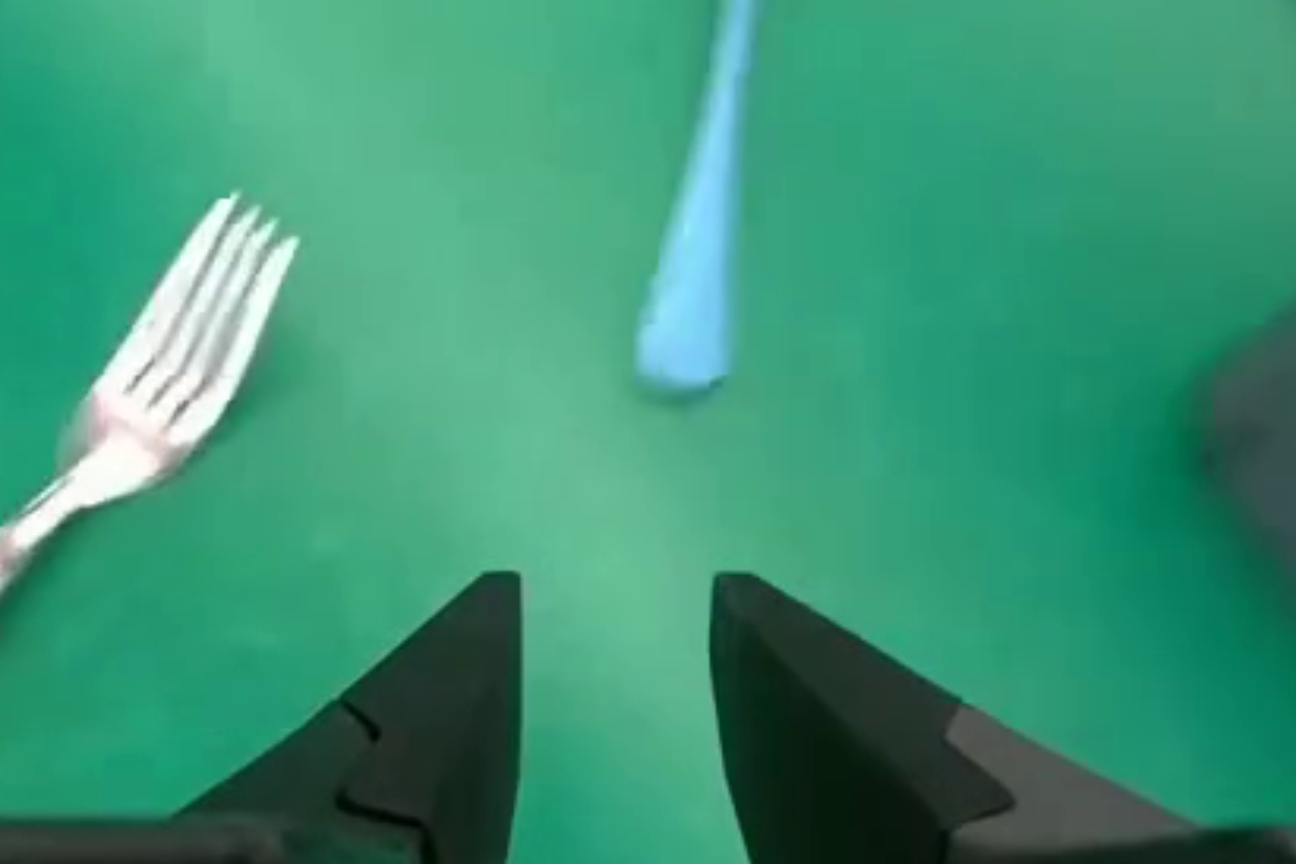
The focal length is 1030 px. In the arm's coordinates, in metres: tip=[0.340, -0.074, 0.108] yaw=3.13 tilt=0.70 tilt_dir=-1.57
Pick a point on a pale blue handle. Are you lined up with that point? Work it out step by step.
Pale blue handle: pixel (685, 323)
Going straight down, the gripper lands at: (583, 710)
Error right in the picture ≈ 0.024 m
Error up in the picture ≈ 0.084 m
Picture right, in the arm's axes = (cos(yaw), sin(yaw)) = (cos(3.13), sin(3.13)) = (-1.000, 0.012)
Picture up, in the arm's axes = (-sin(yaw), cos(yaw)) = (-0.012, -1.000)
Move = error right * picture right + error up * picture up = 0.024 * (-1.000, 0.012) + 0.084 * (-0.012, -1.000) = (-0.025, -0.084) m
Goal = tip + move = (0.340, -0.074) + (-0.025, -0.084) = (0.315, -0.158) m
Distance to move = sqrt((-0.025)^2 + (-0.084)^2) = 0.088 m
Lined up (within 0.02 m)? 0.088 >= 0.02, so no
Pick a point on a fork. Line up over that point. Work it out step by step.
Fork: pixel (175, 370)
Going straight down, the gripper lands at: (583, 710)
Error right in the picture ≈ -0.090 m
Error up in the picture ≈ 0.071 m
Picture right, in the arm's axes = (cos(yaw), sin(yaw)) = (cos(3.13), sin(3.13)) = (-1.000, 0.012)
Picture up, in the arm's axes = (-sin(yaw), cos(yaw)) = (-0.012, -1.000)
Move = error right * picture right + error up * picture up = -0.090 * (-1.000, 0.012) + 0.071 * (-0.012, -1.000) = (0.089, -0.072) m
Goal = tip + move = (0.340, -0.074) + (0.089, -0.072) = (0.429, -0.146) m
Distance to move = sqrt(0.089^2 + (-0.072)^2) = 0.114 m
Already lined up (within 0.02 m)? 0.114 >= 0.02, so no
